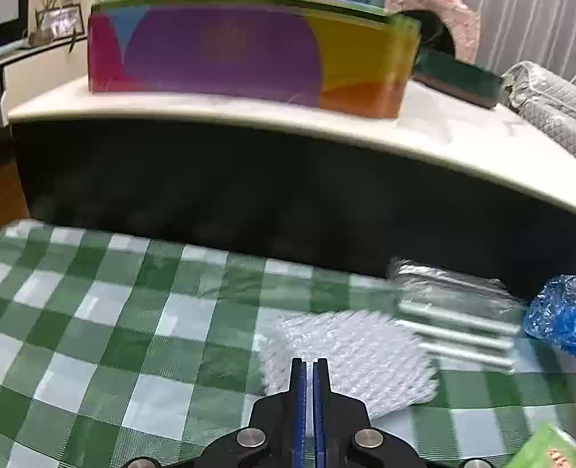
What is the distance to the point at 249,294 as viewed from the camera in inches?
8.54

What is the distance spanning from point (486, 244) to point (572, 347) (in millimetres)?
97

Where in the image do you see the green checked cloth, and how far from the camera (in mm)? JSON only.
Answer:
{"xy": [82, 366], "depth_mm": 158}

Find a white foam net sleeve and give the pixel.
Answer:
(351,360)

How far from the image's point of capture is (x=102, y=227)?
246mm

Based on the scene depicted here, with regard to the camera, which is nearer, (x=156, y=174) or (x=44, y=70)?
(x=156, y=174)

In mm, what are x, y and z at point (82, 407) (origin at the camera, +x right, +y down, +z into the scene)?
(-106, 82, 139)

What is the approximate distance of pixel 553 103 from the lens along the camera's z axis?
3.962ft

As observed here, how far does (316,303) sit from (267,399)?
0.423ft

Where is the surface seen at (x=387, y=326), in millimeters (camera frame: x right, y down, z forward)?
(54, 49, 180)

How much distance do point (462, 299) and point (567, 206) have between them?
103 mm

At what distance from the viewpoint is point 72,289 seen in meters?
0.20

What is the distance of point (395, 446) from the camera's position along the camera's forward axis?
2.63 inches

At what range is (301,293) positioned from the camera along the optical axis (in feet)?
0.73

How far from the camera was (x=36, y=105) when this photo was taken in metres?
0.21

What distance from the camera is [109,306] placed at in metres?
0.20

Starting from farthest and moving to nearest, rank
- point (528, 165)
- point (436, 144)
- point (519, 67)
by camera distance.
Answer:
point (519, 67) > point (528, 165) > point (436, 144)

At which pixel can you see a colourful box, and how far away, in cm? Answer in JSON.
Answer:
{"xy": [248, 57], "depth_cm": 20.5}

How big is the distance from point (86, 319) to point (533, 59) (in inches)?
93.82

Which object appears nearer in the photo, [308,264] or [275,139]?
[275,139]
